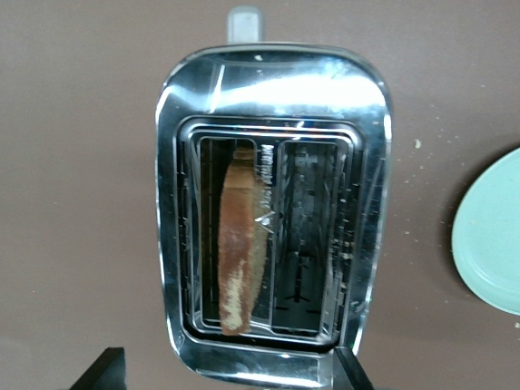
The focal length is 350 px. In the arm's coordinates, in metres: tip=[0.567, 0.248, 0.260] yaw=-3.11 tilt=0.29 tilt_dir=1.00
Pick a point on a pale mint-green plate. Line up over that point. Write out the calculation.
Pale mint-green plate: at (496, 226)
Where the gripper would land: (246, 305)
Offset right in the image ≈ 0.236 m
Offset up in the image ≈ -0.020 m, ignoring height (the point only appears above the landing spot because of the viewpoint)
Image right, in the arm's axes = (cos(yaw), sin(yaw)) = (cos(-3.11), sin(-3.11)) = (-1.000, -0.032)
Image up, in the arm's axes = (-sin(yaw), cos(yaw)) = (0.032, -1.000)
Move = offset right × image right + offset up × image up = 0.236 × (-1.000, -0.032) + (-0.020) × (0.032, -1.000) = (-0.237, 0.012) m
Goal = tip + move = (0.567, 0.248) + (-0.237, 0.012) = (0.330, 0.260) m
Distance to move = √((-0.237)² + 0.012²) = 0.237 m
Lined up before moving (within 0.02 m)? 0.237 ≥ 0.02, so no
